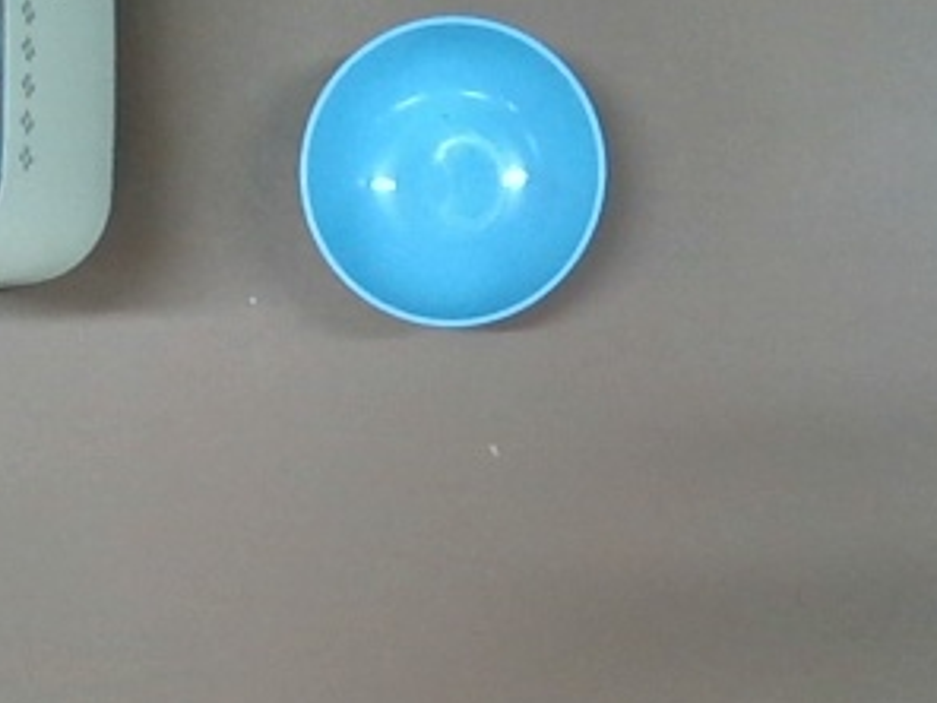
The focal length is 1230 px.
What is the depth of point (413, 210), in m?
0.582
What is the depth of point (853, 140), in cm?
59.1
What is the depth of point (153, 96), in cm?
59.8
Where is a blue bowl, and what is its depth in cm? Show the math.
Location: (454, 150)
Endpoints: (454, 17), (454, 324)
Size in pixels = 324 - 17 = 307 px
True size ≈ 13.6 cm
Distance from the camera = focal length * true size / size in pixels = 1230 * 13.6 / 307 = 54.5 cm
